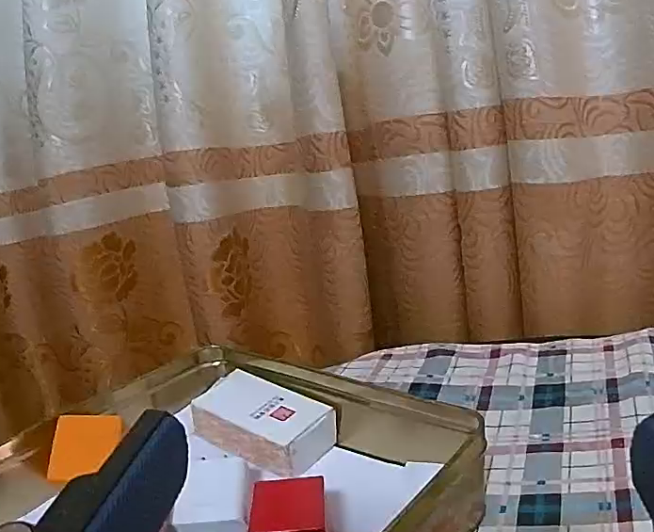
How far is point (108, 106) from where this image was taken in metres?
0.612

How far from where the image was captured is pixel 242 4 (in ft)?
1.808

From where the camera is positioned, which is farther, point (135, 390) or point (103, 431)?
point (135, 390)

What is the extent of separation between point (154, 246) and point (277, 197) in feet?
0.582

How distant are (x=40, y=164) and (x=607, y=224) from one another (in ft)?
1.902

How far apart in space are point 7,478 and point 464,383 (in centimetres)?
28.8

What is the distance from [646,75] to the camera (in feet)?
1.202

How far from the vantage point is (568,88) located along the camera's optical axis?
0.397 m

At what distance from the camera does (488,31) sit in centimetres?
41.6

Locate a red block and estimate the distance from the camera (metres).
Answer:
[293, 514], 0.221 metres

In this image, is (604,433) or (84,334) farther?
(84,334)

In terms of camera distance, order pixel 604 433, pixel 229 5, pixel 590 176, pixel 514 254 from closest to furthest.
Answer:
pixel 604 433
pixel 590 176
pixel 514 254
pixel 229 5

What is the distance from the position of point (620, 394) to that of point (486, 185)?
0.201 metres

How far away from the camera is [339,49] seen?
48.0 cm

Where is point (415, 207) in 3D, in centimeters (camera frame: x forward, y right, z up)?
(48.0, 7.4, 4.9)

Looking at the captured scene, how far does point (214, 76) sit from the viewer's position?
53.1 cm

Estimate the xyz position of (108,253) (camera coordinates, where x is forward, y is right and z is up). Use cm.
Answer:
(63.4, -25.2, 1.3)

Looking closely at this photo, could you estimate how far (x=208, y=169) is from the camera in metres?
0.521
